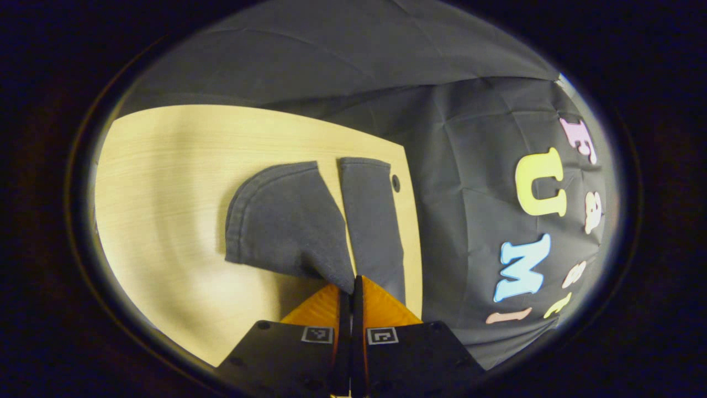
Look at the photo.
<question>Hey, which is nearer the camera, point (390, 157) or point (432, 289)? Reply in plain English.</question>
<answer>It looks like point (390, 157) is nearer.</answer>
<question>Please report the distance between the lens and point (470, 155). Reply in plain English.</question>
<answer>Roughly 0.707 meters from the viewpoint.</answer>
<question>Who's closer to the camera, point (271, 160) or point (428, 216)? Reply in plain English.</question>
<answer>Pretty sure it's point (271, 160).</answer>
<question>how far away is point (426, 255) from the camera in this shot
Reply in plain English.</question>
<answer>It's 0.816 meters away.</answer>
